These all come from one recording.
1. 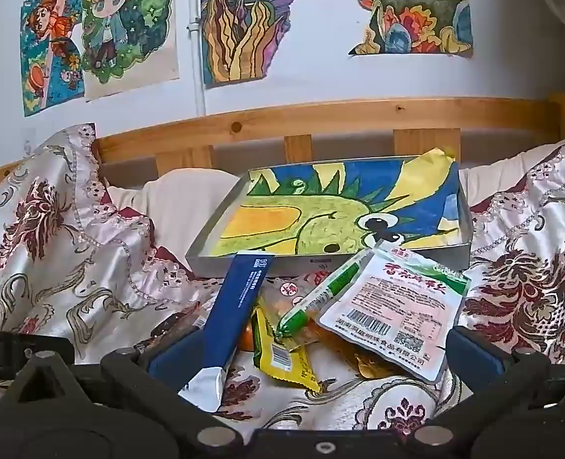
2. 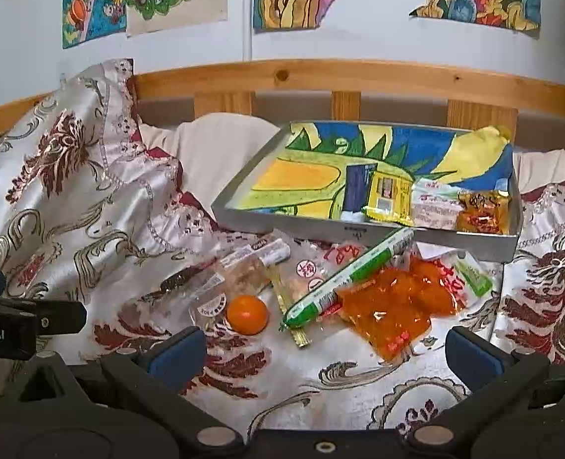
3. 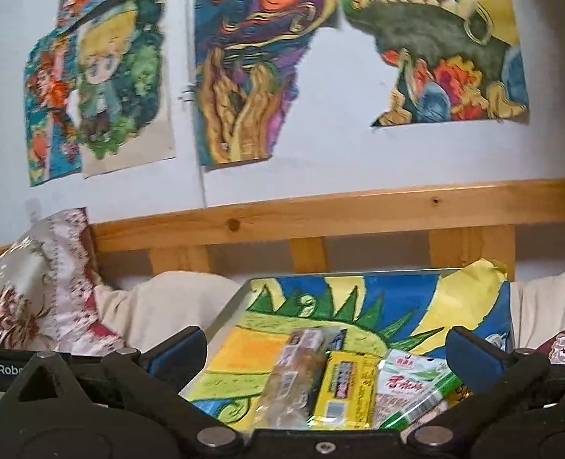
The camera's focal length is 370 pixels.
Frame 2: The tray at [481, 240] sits 316mm from the camera.
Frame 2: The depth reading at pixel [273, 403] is 224mm.
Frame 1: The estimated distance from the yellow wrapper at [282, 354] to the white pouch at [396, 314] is 94mm.
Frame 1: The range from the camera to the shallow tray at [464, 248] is 354mm.
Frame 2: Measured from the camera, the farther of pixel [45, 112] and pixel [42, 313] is pixel [45, 112].
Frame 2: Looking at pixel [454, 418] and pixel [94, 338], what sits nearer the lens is pixel [454, 418].
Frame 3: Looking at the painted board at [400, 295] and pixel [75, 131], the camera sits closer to the painted board at [400, 295].
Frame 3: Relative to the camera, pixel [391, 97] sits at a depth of 496mm.
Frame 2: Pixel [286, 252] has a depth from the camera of 347mm.
